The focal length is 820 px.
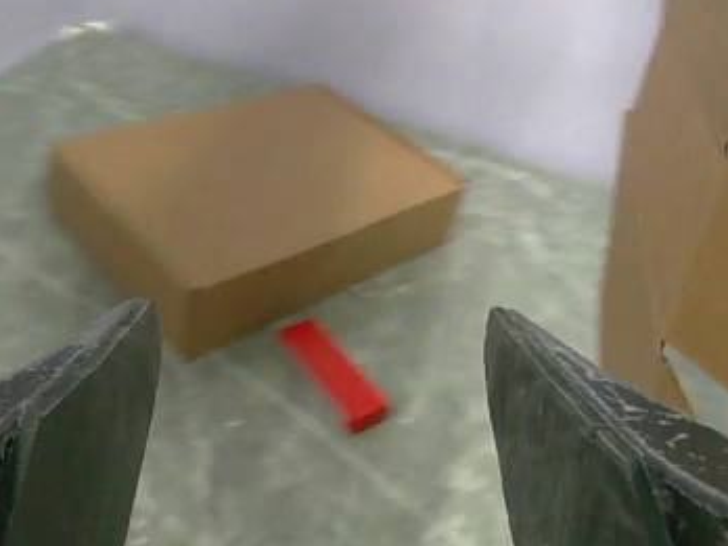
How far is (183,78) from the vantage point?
0.82 m

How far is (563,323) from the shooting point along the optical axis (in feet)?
2.08

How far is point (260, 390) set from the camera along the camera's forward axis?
0.52 meters

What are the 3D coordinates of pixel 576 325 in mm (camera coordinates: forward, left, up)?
(637, -162, -39)

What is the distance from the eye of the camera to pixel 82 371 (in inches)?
4.30

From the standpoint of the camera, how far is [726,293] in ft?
0.58

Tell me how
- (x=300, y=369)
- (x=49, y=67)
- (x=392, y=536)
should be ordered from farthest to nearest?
(x=49, y=67), (x=300, y=369), (x=392, y=536)

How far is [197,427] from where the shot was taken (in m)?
0.48

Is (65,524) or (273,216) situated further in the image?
(273,216)

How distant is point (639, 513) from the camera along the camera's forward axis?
8.3 centimetres

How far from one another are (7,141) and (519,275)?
44.0 cm

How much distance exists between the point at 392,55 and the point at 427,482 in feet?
1.64

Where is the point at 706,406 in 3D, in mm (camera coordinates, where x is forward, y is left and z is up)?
(594, -241, -94)

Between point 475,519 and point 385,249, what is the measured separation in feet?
0.71

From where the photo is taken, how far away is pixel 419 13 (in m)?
0.82

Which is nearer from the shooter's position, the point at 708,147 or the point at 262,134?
the point at 708,147

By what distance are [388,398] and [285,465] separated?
0.09m

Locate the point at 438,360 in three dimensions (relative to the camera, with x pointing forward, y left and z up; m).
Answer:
(0.574, -0.051, -0.060)

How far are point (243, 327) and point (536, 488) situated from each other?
17.41 inches

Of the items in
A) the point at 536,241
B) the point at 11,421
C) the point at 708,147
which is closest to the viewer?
the point at 11,421

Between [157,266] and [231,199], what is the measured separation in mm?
84

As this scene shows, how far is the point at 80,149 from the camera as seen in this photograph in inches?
22.41

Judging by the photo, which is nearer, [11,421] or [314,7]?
[11,421]
